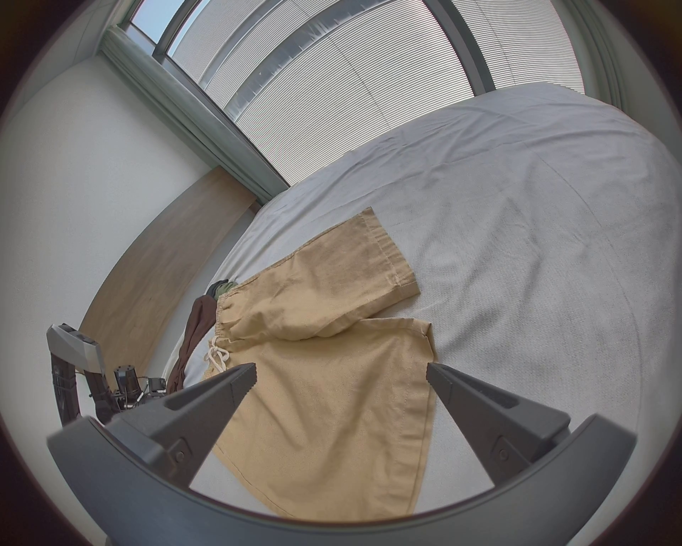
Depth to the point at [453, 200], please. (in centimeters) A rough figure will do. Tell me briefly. Roughly 25 centimeters from the viewpoint.
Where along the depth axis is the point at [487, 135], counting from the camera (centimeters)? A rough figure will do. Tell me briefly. About 29 centimeters.
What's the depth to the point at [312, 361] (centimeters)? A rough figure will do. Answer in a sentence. It's about 21 centimeters away.
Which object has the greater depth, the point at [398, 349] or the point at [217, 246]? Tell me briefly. Looks like the point at [217, 246].
